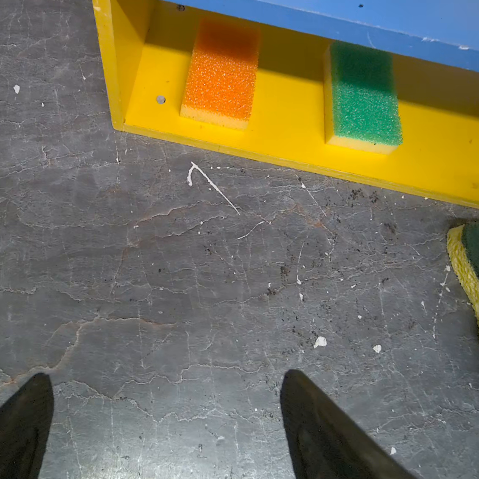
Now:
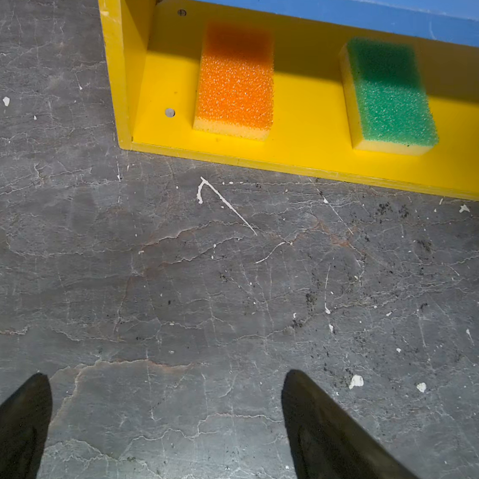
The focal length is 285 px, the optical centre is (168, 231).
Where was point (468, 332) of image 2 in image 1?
[422, 303]
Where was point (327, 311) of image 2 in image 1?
[298, 282]
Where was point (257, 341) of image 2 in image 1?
[235, 305]
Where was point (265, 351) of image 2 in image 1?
[241, 314]
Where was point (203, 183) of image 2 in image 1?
[193, 167]
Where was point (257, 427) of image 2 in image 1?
[231, 376]
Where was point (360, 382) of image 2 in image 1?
[323, 343]
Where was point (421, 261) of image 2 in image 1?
[385, 241]
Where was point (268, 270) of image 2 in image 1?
[248, 245]
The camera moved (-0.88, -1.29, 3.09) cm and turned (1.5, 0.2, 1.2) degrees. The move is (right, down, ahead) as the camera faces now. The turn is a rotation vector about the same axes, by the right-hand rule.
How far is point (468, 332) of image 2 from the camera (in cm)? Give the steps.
Same point in image 1: (422, 303)
Lens distortion: small, but non-square pixels can throw off triangulation
Depth ≈ 23.5 cm
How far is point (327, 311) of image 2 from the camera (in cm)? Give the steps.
Same point in image 1: (298, 282)
Lens distortion: small
With the camera's turn undone = (298, 282) rotated by (-1.5, -0.2, -1.2) degrees = (299, 287)
Shift in x = 299 - 327 = -28 px
Pixels from centre = 299 - 168 = 131 px
Depth = (focal length · move right - pixels from centre · move ahead) / shift = (285 · (-0.88) - 131 · 3.09) / (-28) = (-250.8 - 404.79) / (-28) = -655.59 / (-28) = 23.4 cm
